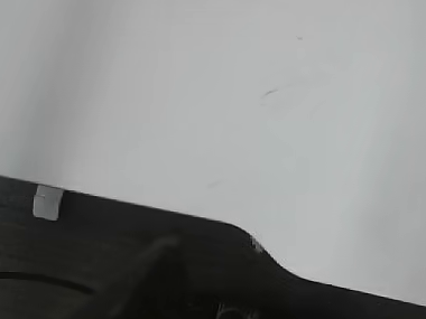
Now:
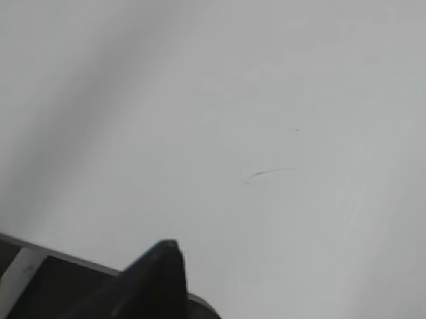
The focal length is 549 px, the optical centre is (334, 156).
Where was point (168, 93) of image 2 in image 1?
[171, 12]
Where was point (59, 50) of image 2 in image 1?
out of view
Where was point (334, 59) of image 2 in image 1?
out of view
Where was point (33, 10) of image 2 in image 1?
out of view
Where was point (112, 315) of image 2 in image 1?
on the gripper
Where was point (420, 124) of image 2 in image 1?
out of view
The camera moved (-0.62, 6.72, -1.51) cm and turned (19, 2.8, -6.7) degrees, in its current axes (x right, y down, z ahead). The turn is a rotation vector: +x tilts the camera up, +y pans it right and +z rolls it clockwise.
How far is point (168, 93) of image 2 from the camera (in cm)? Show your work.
Same point in image 1: (171, 12)
Lens distortion: small
Without the rotation = (171, 12) rotated by (-19, -2.8, 6.7) degrees = (155, 177)
Shift in y = 177 - 93 = 84 px
Pixels from centre = 177 - 156 = 21 px
Depth = (focal length * move down - pixels from centre * move ahead) / shift = (549 * 6.72 - 21 * (-1.51)) / 84 = (3689.28 - (-31.71)) / 84 = 3720.99 / 84 = 44.3 cm
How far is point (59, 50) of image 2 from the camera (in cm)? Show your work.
Same point in image 1: out of view, so can't triangulate
Depth by eye: about 47.2 cm
